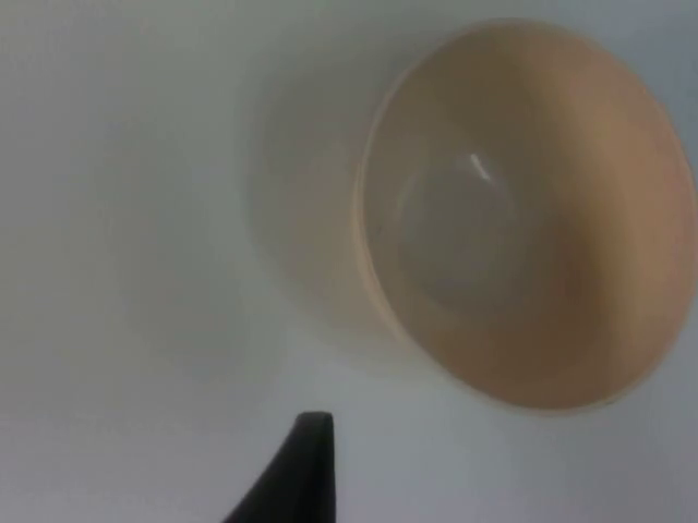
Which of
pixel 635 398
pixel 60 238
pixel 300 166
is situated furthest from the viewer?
pixel 635 398

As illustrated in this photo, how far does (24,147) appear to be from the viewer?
0.257m

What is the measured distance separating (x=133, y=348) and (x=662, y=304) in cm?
21.4

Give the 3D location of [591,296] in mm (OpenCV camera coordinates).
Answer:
(106, 10, 299)

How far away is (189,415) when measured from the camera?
26.6 cm

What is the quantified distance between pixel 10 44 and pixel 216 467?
7.21 inches

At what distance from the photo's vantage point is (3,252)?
0.824ft

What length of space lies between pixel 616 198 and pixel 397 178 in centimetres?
9.5

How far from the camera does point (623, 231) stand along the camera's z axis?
292 millimetres

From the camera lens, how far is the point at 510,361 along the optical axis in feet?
0.931

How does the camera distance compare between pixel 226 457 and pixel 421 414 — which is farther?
pixel 421 414

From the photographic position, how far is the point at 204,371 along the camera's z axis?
270 millimetres

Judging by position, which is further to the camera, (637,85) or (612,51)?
(612,51)

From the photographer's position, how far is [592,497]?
0.321 metres

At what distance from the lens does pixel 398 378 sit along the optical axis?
0.295m

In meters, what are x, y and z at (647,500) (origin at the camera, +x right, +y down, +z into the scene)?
(0.144, 0.111, 0.331)

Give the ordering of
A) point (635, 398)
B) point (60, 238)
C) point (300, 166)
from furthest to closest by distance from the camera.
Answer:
point (635, 398)
point (300, 166)
point (60, 238)

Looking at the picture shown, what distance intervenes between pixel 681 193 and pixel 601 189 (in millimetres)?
33

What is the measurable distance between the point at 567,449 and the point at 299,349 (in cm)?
13.9

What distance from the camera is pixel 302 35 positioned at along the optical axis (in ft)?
0.975

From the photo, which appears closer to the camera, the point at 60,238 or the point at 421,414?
the point at 60,238

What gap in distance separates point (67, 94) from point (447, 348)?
0.608ft

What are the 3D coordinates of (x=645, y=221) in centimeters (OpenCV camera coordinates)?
(12.3, -2.2, 28.5)
